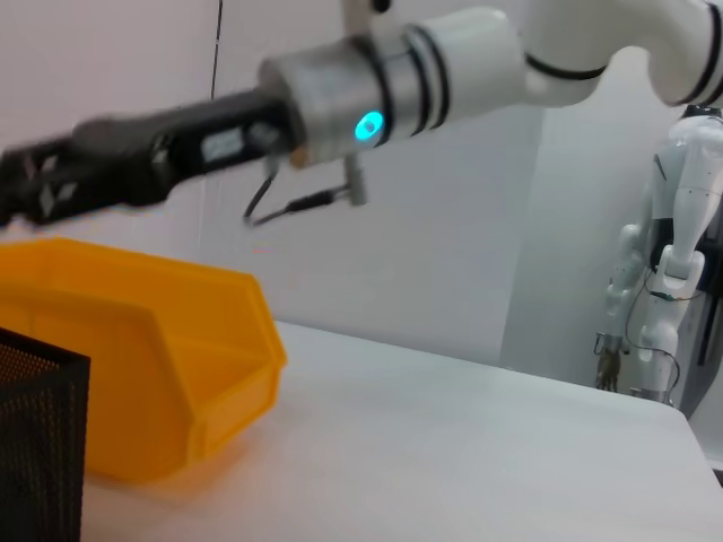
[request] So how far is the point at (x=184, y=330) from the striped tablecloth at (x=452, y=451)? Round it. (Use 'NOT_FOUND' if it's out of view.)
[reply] NOT_FOUND
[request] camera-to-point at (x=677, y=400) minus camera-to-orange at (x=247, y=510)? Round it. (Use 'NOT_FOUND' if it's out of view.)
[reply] NOT_FOUND
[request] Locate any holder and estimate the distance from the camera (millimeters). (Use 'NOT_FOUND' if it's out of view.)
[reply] (x=38, y=440), 317 millimetres
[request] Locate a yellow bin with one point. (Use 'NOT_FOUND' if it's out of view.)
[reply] (x=146, y=361)
